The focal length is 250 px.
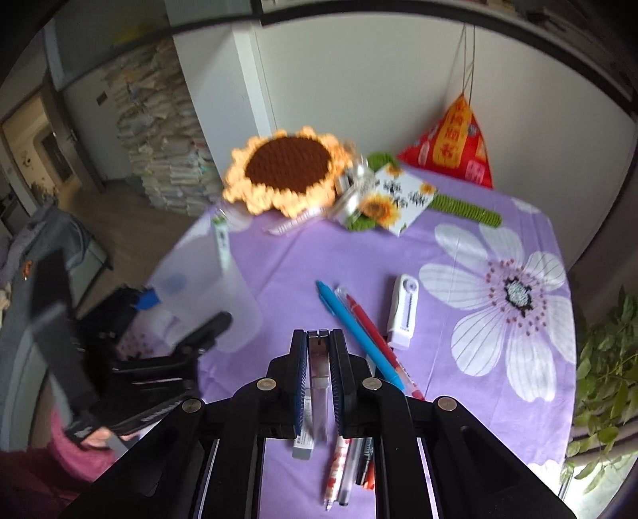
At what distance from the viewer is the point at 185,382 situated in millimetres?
131

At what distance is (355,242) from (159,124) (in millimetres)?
1119

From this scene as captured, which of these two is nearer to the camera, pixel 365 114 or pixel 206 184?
pixel 365 114

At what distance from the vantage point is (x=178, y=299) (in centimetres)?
16.6

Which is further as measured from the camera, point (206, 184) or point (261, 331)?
point (206, 184)

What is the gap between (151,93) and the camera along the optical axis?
658 mm

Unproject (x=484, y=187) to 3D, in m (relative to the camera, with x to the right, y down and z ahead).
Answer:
(0.297, -0.151, 0.342)

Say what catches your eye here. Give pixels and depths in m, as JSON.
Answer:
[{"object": "red pyramid pouch", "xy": [455, 148], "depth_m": 0.370}, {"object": "white correction tape", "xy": [404, 310], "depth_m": 0.223}, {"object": "crocheted sunflower", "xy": [289, 170], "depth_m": 0.314}, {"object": "sunflower card", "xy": [393, 202], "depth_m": 0.300}, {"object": "blue pen", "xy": [355, 327], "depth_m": 0.220}, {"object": "table", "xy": [459, 248], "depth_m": 0.277}]

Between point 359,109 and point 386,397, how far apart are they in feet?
2.080

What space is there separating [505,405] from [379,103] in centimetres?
62.4

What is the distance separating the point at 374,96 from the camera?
0.469m

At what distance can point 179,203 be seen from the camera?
4.062ft

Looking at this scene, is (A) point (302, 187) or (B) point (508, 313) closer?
(B) point (508, 313)

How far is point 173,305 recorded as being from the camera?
0.163 meters

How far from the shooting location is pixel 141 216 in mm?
1400

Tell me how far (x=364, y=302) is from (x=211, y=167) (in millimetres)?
962

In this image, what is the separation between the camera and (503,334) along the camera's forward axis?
0.204m

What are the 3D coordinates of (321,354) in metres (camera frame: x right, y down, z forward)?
(0.002, 0.042, 0.122)
